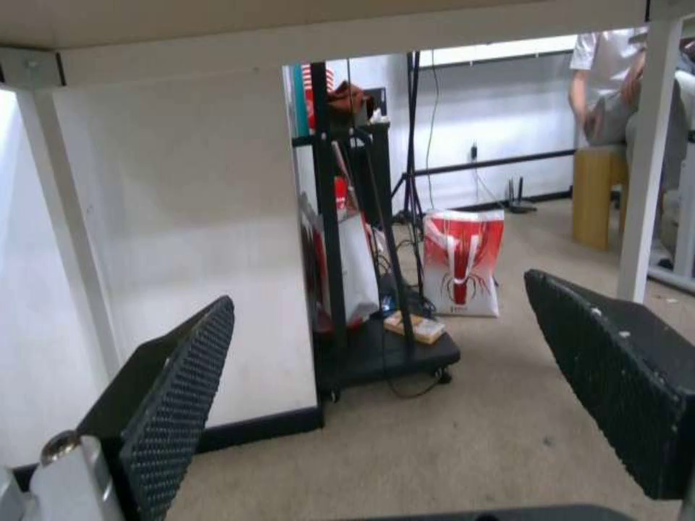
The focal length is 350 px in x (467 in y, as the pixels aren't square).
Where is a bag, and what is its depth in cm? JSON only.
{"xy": [462, 241], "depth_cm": 132.9}
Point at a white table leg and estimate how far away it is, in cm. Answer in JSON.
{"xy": [664, 31], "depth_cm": 72.7}
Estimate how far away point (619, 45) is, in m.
1.723
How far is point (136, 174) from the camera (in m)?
0.750
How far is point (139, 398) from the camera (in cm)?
7.5
